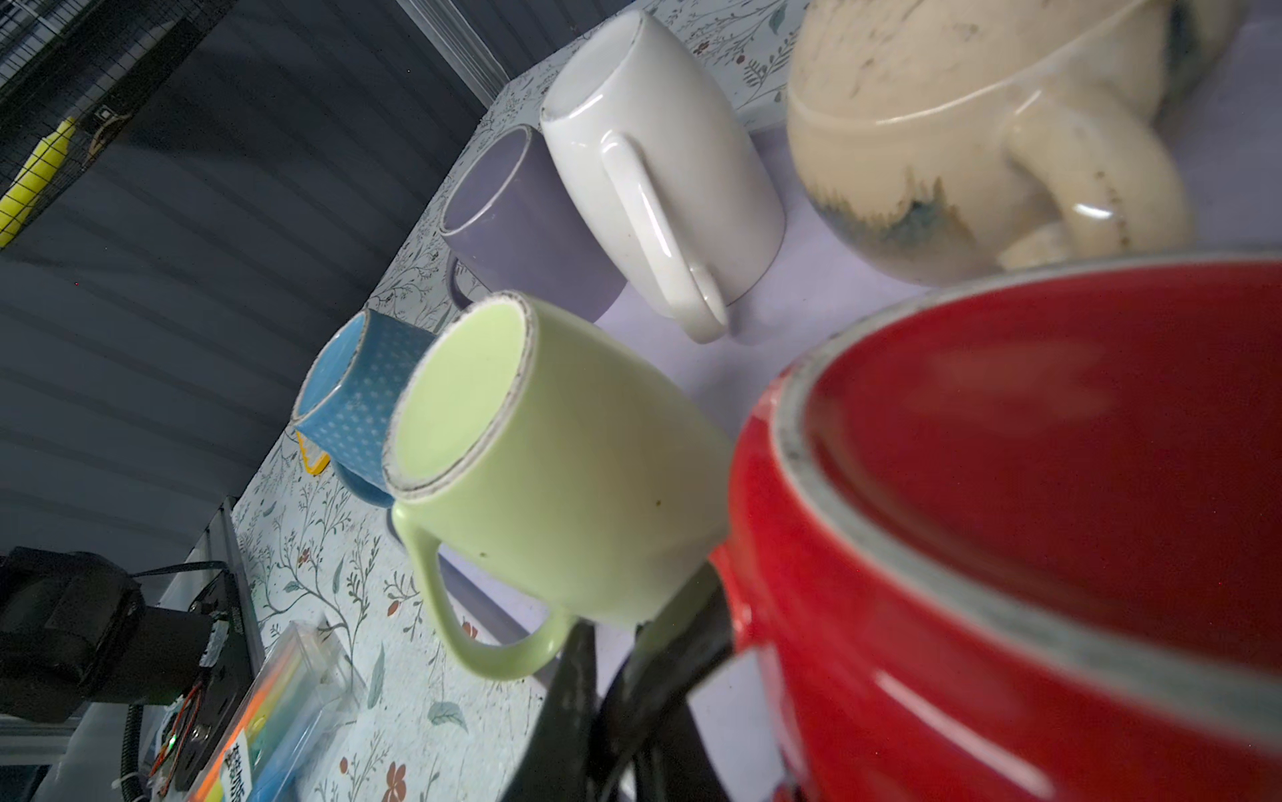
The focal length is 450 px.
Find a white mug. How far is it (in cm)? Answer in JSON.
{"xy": [661, 168], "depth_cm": 16.9}
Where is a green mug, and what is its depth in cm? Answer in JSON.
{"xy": [554, 460], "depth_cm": 10.5}
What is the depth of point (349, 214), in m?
0.677
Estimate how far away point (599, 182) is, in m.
0.174
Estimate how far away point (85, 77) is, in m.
0.479
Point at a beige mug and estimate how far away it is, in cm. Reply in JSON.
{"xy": [981, 152], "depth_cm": 10.7}
